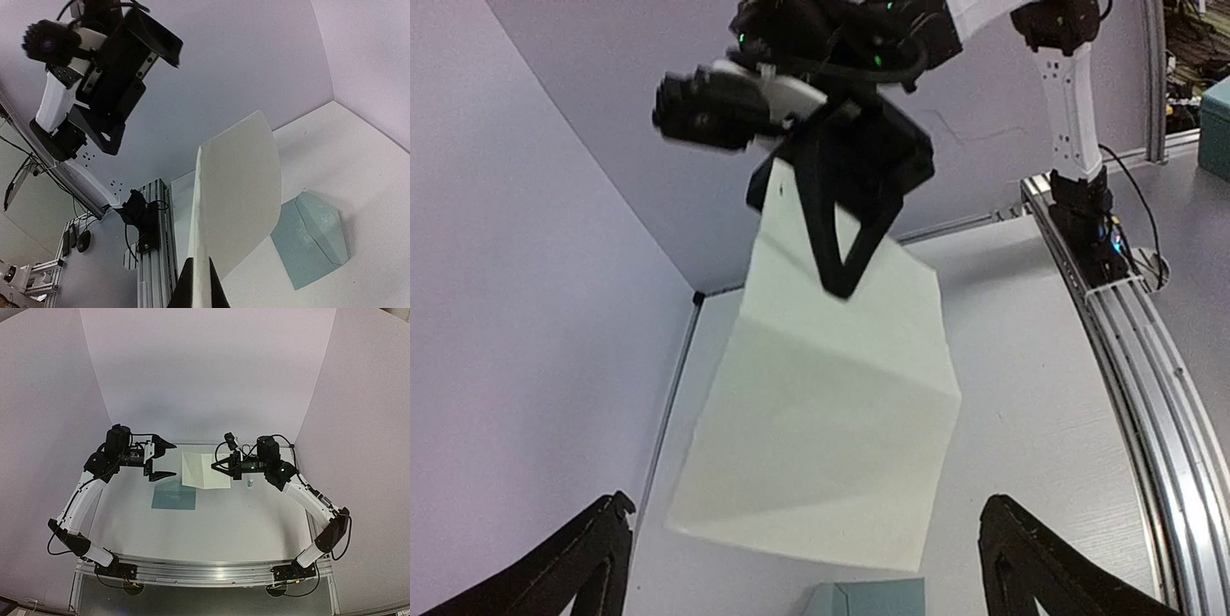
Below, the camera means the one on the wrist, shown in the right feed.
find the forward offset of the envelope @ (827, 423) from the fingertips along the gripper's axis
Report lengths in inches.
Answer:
3.0 inches
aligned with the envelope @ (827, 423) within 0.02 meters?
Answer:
Nope
